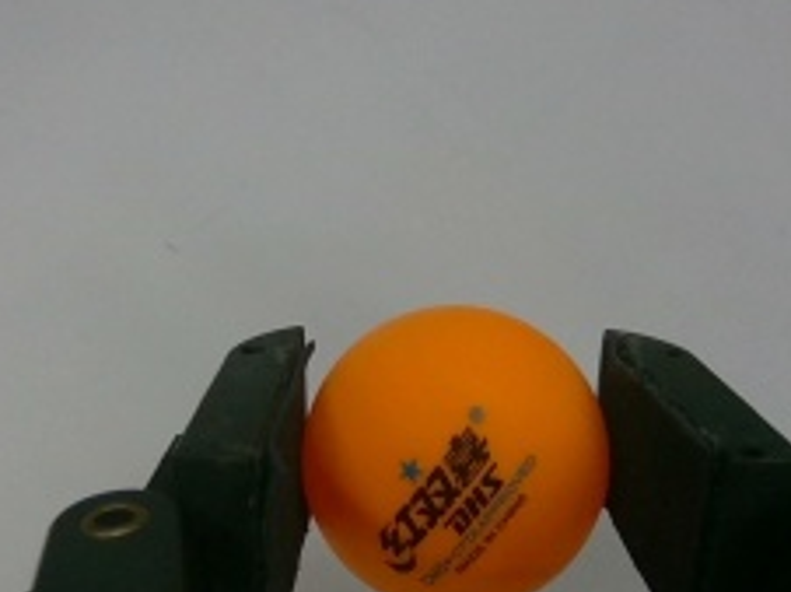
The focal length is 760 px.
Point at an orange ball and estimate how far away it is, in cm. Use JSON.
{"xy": [456, 439], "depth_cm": 7.6}
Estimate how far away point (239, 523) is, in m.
0.073
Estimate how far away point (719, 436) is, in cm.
7.5
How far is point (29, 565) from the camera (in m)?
0.146
